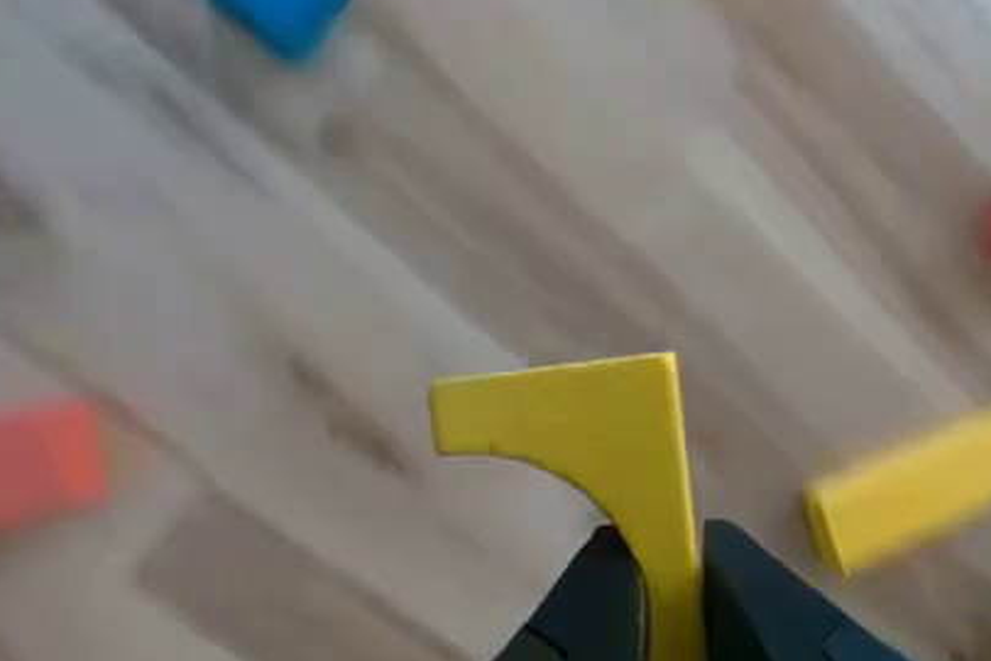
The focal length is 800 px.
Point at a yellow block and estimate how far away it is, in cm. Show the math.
Location: (918, 490)
Edges: (909, 443), (948, 530)
Size in the image = √((948 - 909)² + (530 - 443)²) = 95 px
Real size ≈ 3.4 cm
Depth = focal length · real size / size in the image = 800 · 3.4 / 95 = 28.6 cm
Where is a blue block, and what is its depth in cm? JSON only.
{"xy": [292, 33], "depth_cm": 22.2}
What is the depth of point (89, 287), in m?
0.235
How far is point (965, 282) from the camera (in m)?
0.299
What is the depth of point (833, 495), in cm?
27.4
